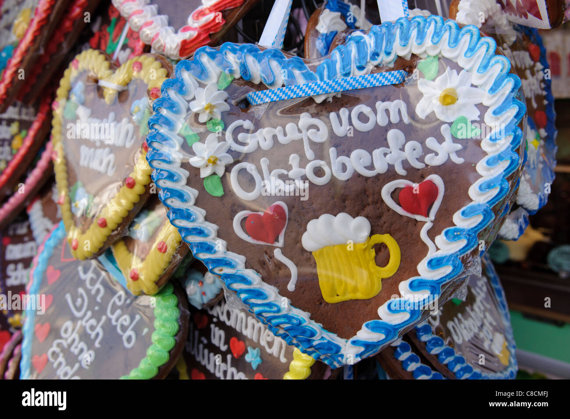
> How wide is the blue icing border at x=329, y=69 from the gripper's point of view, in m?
The real width of the blue icing border at x=329, y=69 is roughly 0.213 metres.
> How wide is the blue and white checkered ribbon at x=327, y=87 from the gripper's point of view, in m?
The real width of the blue and white checkered ribbon at x=327, y=87 is roughly 0.007 metres.
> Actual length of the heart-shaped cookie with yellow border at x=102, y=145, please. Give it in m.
The maximum extent of the heart-shaped cookie with yellow border at x=102, y=145 is roughly 0.154 metres.
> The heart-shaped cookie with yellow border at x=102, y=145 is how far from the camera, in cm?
From the lens, the heart-shaped cookie with yellow border at x=102, y=145 is about 48.0 centimetres away.
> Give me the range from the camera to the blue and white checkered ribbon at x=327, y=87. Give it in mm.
The blue and white checkered ribbon at x=327, y=87 has a depth from the camera of 347 millimetres.
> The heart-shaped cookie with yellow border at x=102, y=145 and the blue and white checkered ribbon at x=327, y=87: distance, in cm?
Straight-line distance, the heart-shaped cookie with yellow border at x=102, y=145 to the blue and white checkered ribbon at x=327, y=87: 21.4 centimetres.
